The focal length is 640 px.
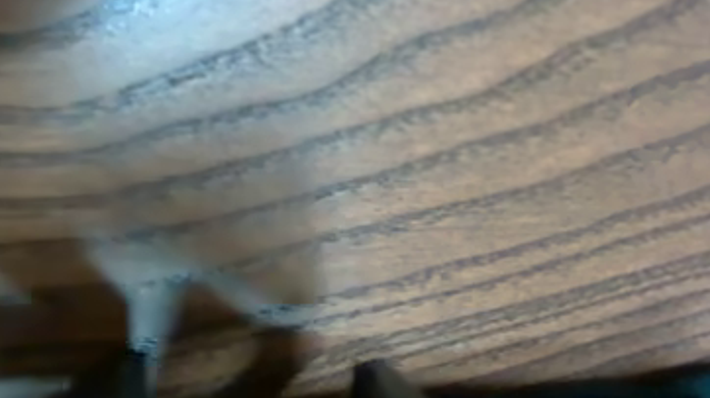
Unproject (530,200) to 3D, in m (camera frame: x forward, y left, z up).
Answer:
(0.123, -0.031, 0.000)

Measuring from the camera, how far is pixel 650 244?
0.144 m

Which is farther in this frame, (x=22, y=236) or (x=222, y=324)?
(x=222, y=324)

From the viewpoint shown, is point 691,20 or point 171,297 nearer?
point 171,297

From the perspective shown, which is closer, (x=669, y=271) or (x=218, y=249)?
(x=218, y=249)

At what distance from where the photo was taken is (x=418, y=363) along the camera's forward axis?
127 millimetres

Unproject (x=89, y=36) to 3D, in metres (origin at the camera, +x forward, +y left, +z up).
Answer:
(0.076, 0.034, 0.021)

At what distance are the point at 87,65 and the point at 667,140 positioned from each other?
11.0 centimetres

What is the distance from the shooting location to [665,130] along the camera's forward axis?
132 mm

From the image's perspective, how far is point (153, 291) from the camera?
0.310 ft

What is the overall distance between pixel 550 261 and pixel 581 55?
0.041m

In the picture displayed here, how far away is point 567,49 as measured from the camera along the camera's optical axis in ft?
0.370

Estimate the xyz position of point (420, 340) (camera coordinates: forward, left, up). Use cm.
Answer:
(12.5, -1.2, -2.6)

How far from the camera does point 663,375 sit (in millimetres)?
167

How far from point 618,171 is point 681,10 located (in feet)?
0.101

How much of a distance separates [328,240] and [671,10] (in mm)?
74

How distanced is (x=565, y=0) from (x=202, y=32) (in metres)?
0.061

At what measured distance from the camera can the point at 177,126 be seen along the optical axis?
86 mm

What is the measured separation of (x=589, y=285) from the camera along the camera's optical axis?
0.141 metres

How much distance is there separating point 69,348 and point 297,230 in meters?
0.039

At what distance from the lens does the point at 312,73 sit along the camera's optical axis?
0.093m

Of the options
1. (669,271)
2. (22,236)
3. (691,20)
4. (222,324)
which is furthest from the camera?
(669,271)

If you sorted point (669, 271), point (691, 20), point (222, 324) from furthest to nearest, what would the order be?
point (669, 271) → point (691, 20) → point (222, 324)
